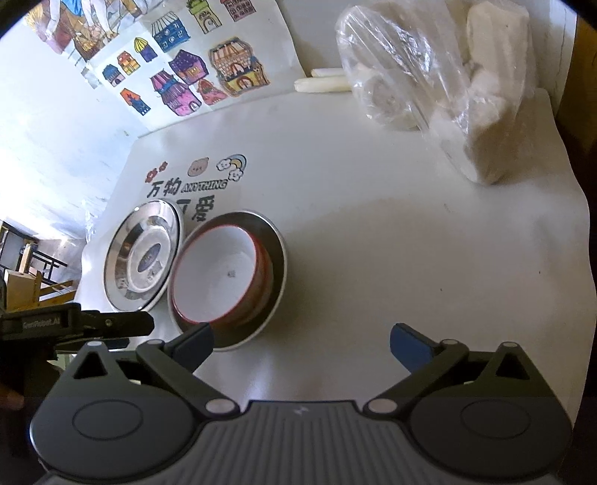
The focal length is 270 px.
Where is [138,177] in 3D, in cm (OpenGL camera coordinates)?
(-32.0, 15.6, -45.8)

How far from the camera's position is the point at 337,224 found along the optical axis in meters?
0.263

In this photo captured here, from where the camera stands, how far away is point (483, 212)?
210 mm

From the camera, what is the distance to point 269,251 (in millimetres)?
217

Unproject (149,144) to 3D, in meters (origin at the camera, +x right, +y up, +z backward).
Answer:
(-0.325, 0.241, -0.489)

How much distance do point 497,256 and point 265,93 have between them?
1.276 feet

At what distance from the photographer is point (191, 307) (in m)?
0.222

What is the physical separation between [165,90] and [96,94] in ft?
0.620

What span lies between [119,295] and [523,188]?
49.4 cm

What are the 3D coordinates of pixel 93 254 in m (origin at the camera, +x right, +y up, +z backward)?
(-0.407, 0.005, -0.430)

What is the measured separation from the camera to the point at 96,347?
6.7cm

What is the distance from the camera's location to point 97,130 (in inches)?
19.85

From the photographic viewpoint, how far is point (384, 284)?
0.743 feet

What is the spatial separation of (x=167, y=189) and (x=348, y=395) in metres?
0.388

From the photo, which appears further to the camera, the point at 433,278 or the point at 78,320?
the point at 433,278

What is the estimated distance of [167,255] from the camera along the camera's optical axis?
1.079ft

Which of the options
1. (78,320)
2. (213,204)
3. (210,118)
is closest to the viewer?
(78,320)

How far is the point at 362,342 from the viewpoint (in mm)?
216

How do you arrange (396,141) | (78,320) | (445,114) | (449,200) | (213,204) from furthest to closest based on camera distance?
(213,204), (396,141), (449,200), (445,114), (78,320)

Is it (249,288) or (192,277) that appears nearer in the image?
(249,288)

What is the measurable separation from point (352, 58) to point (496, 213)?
0.205m

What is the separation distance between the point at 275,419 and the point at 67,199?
154.2cm

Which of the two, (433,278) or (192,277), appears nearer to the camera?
(433,278)
